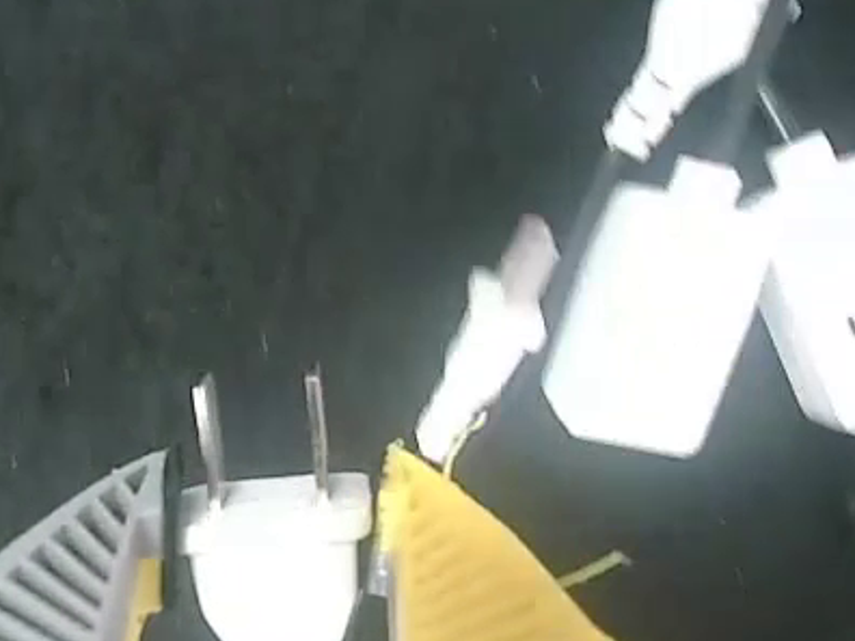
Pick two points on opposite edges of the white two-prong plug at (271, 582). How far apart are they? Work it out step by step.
Real span ~ 2.1 cm
Edges: (195, 582), (357, 582)
Span in the image = 357 - 195 = 162 px
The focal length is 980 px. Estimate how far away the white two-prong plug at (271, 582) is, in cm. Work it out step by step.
Distance = focal length * real span / span in the image = 980 * 2.1 / 162 = 12.7 cm
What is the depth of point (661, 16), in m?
0.180
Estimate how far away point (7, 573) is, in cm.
10.0
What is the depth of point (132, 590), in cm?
10.5
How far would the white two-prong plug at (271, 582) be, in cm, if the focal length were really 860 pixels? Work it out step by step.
Distance = focal length * real span / span in the image = 860 * 2.1 / 162 = 11.1 cm
